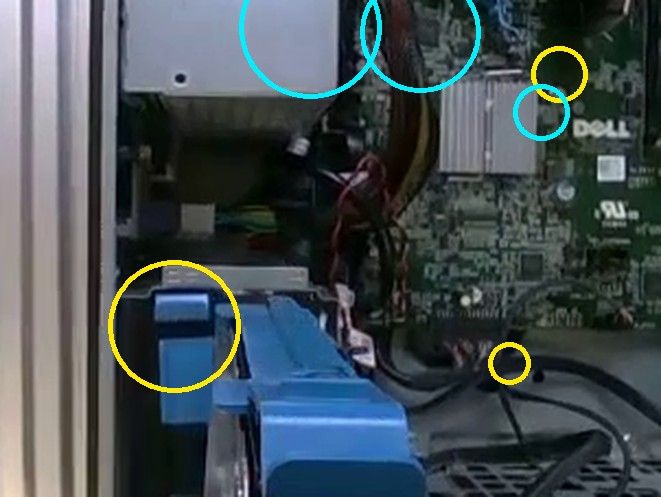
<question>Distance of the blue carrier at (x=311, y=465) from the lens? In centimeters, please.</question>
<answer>10.5</answer>
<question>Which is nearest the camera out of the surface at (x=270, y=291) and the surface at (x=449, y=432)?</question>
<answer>surface at (x=270, y=291)</answer>
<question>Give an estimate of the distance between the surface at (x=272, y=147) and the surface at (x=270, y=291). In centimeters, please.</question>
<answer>13.4</answer>
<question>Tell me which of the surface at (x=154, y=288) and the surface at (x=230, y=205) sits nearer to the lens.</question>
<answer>surface at (x=154, y=288)</answer>
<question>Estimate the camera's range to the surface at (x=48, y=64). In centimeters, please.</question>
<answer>40.2</answer>
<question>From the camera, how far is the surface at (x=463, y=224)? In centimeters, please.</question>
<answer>40.9</answer>
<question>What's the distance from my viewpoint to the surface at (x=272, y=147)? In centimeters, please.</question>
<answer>38.1</answer>
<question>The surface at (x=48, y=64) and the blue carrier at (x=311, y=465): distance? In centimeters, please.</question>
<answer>34.5</answer>
